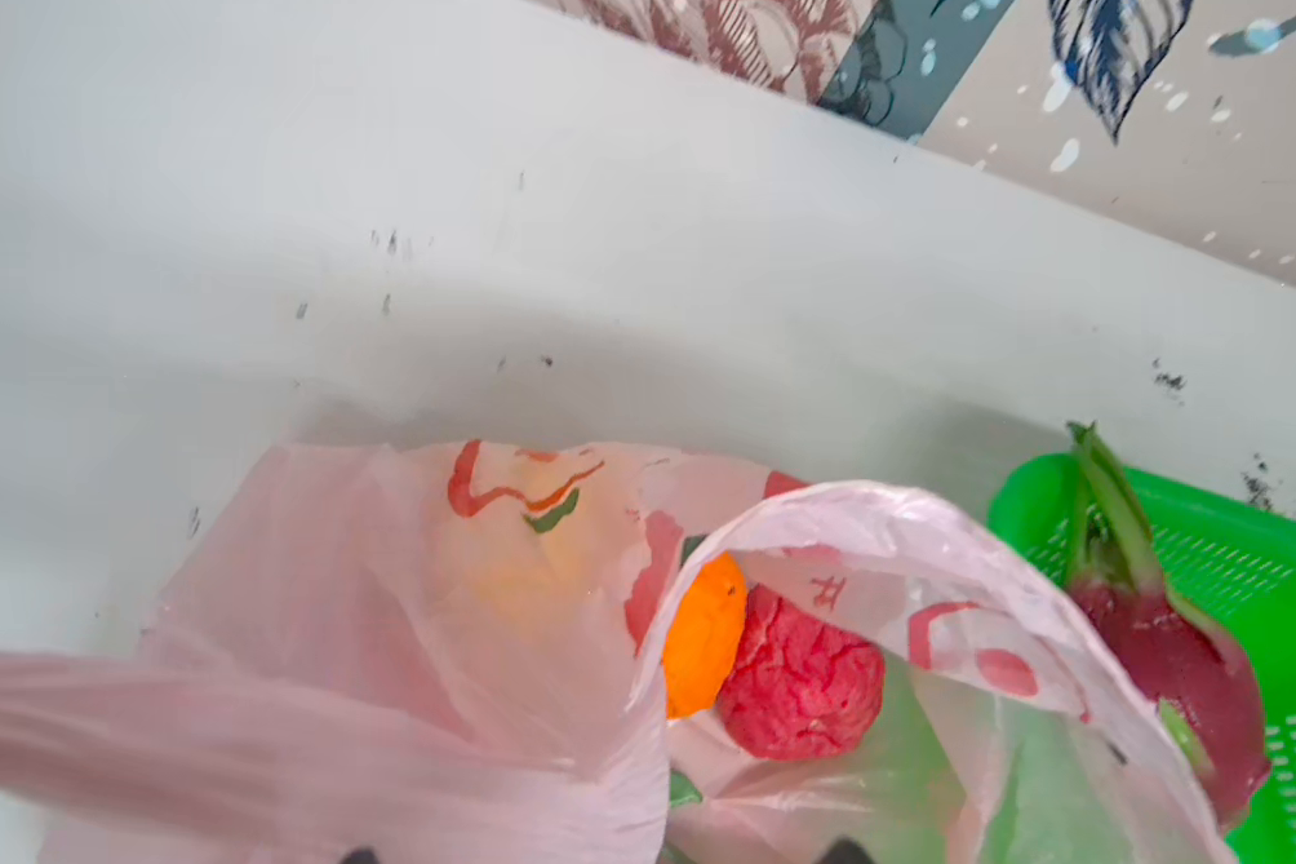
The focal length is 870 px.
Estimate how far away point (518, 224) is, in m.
0.486
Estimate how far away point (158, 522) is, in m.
0.352
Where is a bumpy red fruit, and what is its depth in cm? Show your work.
Location: (798, 700)
Edge pixels: (736, 664), (879, 706)
Size in pixels = √((879 - 736)² + (706 - 664)²) = 149 px
Actual size ≈ 6.1 cm
Distance from the camera = focal length · actual size / size in pixels = 870 · 6.1 / 149 = 35.6 cm
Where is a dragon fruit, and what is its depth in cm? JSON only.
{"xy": [1185, 661], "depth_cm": 37.3}
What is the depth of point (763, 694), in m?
0.356
